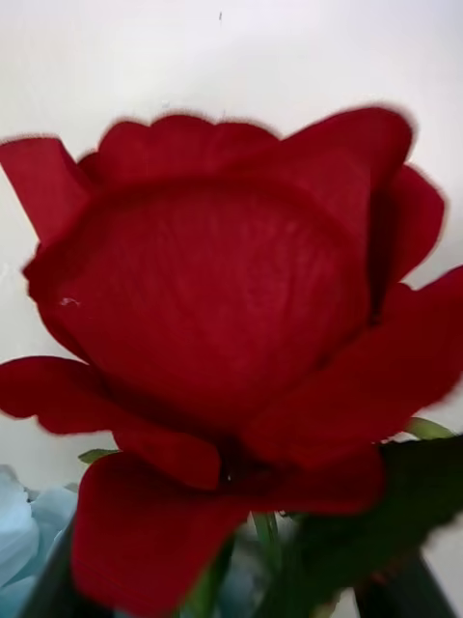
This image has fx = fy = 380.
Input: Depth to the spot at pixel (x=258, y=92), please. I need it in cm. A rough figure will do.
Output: ~10 cm.
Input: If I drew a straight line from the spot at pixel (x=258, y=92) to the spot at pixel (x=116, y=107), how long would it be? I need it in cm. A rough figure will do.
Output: ~4 cm.
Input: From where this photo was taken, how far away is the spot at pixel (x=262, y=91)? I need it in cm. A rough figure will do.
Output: ~10 cm.
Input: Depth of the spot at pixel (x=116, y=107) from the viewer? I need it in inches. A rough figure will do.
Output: ~4 in.
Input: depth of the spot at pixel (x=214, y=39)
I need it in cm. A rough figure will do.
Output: ~10 cm.
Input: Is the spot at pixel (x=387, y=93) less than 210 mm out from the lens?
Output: Yes.
